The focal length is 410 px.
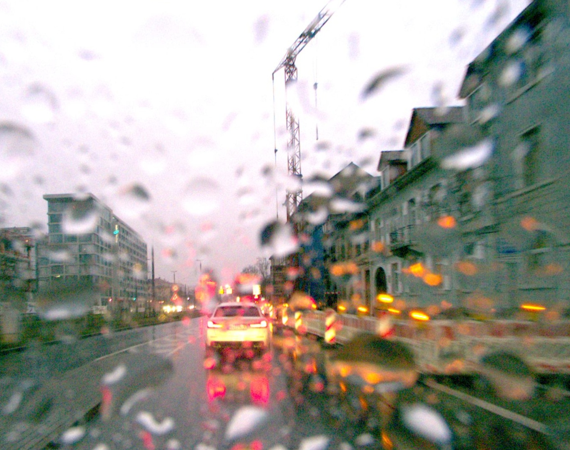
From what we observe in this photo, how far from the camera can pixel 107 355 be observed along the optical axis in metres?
9.61

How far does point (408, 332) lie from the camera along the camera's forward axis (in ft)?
28.0

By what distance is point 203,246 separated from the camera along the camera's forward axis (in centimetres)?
3355

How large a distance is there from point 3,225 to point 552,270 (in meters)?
20.6

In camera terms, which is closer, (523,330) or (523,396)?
(523,396)

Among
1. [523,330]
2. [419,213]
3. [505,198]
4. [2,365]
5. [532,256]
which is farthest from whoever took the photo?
[419,213]

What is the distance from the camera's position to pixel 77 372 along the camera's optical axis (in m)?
6.93

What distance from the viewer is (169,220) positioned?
32814mm

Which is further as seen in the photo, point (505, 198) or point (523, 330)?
point (505, 198)

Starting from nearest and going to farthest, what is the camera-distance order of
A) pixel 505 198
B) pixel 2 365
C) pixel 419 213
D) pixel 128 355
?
pixel 128 355, pixel 2 365, pixel 505 198, pixel 419 213

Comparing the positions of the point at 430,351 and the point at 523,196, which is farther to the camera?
the point at 523,196

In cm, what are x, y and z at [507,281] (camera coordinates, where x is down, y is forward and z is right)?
(238, 1788, 855)

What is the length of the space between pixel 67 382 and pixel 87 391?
3.42 feet

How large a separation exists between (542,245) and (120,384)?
15946mm

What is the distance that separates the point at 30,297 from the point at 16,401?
79.0 meters

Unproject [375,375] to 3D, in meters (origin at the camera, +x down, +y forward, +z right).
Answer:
(3.14, 8.68, 1.83)

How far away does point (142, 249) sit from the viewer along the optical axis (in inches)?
1261

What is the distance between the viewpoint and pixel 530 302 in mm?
16817

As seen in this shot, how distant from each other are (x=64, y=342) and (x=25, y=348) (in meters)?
2.34

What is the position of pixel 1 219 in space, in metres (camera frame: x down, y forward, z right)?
(-0.37, 14.75, -11.32)

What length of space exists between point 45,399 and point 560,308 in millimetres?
15841

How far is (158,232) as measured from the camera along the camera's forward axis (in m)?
32.5

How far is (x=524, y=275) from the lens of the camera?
17.2 meters
